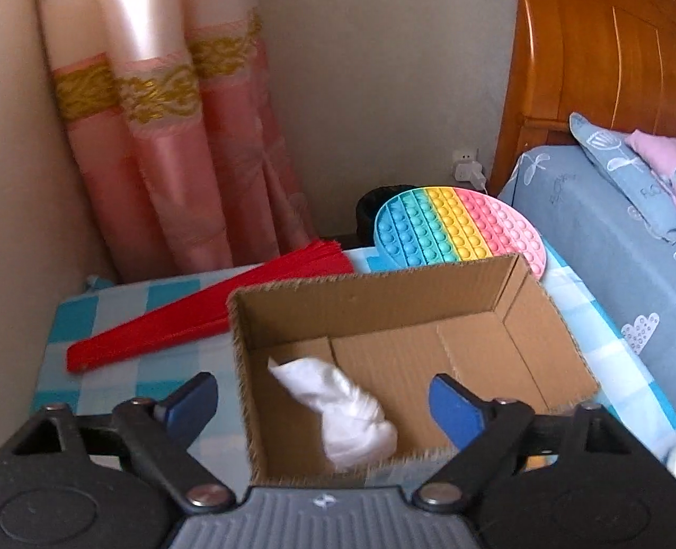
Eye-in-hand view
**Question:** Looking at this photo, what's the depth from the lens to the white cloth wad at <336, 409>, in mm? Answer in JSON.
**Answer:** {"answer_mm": 237}

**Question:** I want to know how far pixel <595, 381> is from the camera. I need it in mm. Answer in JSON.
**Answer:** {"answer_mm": 217}

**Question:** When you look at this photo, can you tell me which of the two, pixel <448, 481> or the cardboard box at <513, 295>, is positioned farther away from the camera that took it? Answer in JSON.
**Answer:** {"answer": "cardboard box at <513, 295>"}

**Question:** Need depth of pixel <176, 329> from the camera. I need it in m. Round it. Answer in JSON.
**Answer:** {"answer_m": 0.31}

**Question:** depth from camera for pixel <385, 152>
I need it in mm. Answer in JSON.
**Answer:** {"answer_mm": 1094}

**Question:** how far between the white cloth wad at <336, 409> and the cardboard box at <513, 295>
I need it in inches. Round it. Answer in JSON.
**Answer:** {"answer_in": 7}

